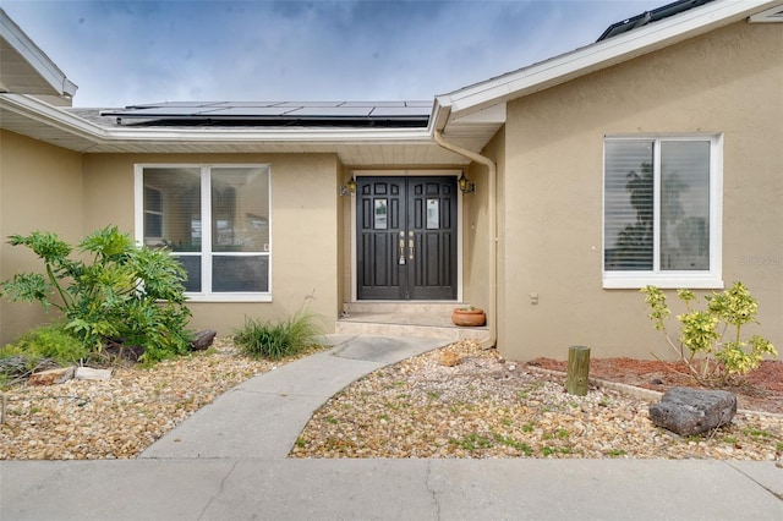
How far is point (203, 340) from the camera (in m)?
5.857
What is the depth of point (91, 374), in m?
4.566
